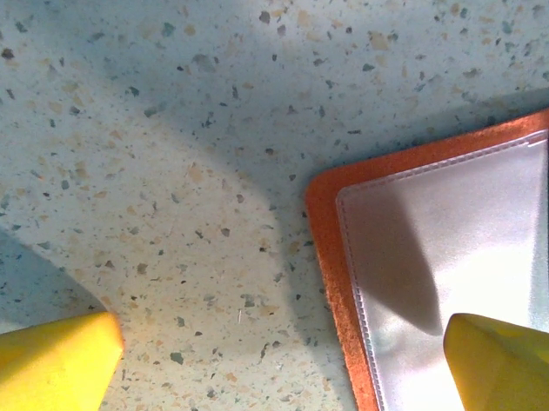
Is the spot at (56,23) more than 4 inches from where the picture was taken? True or false?

False.

Range to the spot at (73,213) in inches?

Depth: 3.3 inches.

What's the range from the camera to the spot at (123,304) in inches?

Close to 3.6 inches.

What depth does the camera see the spot at (412,287) at in inches?

The depth is 3.7 inches.

Camera-to-spot at (284,281) range in inches?

The spot at (284,281) sits about 3.6 inches away.

